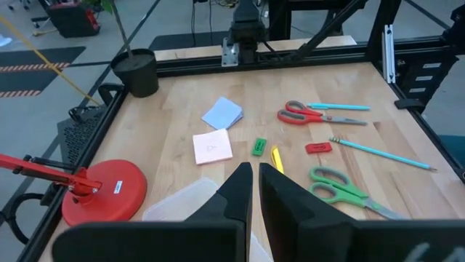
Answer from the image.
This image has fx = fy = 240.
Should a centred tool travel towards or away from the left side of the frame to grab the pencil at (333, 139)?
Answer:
away from
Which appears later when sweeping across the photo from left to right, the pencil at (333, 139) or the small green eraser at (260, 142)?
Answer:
the pencil
